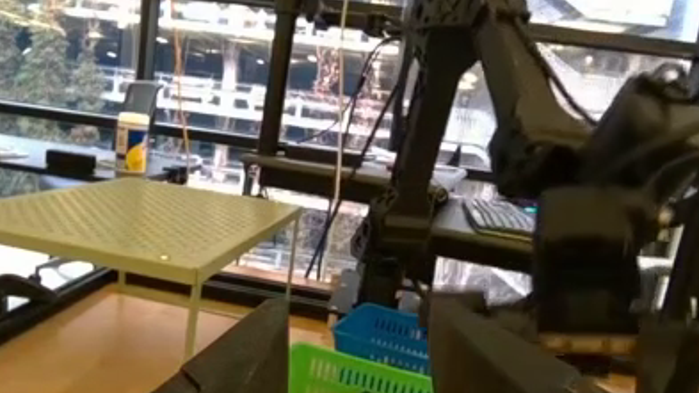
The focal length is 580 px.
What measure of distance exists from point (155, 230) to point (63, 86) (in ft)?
10.372

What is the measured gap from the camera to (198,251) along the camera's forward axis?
422mm

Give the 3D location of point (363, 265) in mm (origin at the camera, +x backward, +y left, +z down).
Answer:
(-743, -17, 90)

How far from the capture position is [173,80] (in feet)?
10.277

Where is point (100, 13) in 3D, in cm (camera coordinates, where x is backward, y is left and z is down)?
(-313.6, 138.4, -101.5)

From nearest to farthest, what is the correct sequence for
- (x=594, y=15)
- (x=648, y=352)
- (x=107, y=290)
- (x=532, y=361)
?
(x=532, y=361), (x=648, y=352), (x=107, y=290), (x=594, y=15)

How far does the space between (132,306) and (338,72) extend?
232.9 cm

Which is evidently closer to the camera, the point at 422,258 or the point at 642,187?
the point at 642,187

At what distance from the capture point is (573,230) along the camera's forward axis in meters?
0.329

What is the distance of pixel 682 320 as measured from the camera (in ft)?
1.040

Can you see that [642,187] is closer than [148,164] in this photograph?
Yes

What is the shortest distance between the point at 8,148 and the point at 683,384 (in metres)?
2.285

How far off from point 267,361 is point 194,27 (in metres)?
3.274

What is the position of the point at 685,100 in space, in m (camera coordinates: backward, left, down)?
(-0.384, -0.212, -0.060)

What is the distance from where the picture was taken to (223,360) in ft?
0.248

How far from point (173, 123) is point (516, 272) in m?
2.438

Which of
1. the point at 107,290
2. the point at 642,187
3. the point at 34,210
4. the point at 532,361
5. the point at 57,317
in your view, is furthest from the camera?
the point at 107,290

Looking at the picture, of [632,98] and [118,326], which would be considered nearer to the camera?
[632,98]

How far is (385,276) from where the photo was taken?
742 millimetres

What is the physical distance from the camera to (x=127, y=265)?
1.272 ft

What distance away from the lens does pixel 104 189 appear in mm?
599

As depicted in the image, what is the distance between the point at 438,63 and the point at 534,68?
0.485 feet

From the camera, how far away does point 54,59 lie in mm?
3178
